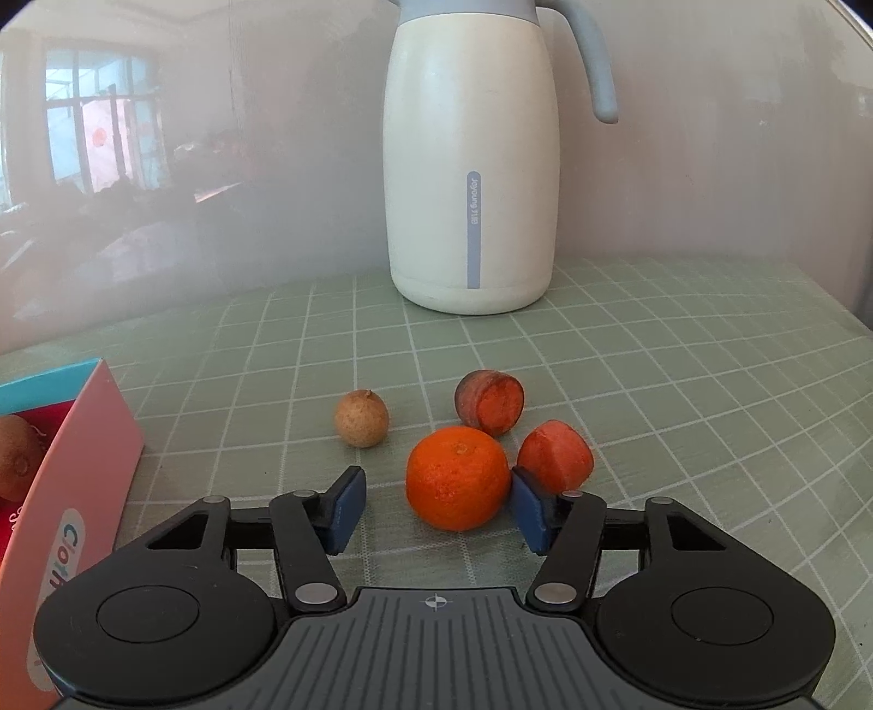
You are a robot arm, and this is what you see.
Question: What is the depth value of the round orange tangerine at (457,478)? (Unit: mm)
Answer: 130

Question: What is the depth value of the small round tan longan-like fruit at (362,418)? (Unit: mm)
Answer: 177

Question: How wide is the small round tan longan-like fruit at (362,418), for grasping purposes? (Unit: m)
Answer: 0.026

